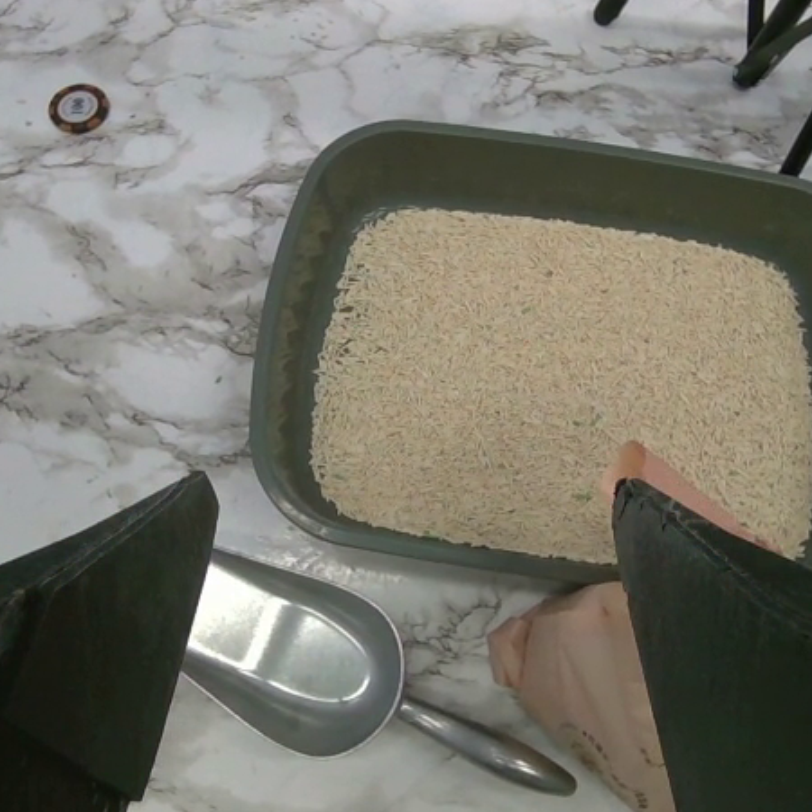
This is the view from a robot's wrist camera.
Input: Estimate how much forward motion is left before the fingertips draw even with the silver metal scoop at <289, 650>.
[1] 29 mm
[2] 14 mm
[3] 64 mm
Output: [3] 64 mm
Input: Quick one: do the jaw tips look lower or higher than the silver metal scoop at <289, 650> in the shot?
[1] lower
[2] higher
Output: [2] higher
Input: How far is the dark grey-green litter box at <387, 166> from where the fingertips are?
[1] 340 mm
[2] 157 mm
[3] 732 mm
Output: [1] 340 mm
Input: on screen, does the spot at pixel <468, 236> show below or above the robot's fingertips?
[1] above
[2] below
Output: [1] above
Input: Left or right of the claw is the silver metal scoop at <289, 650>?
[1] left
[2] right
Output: [1] left
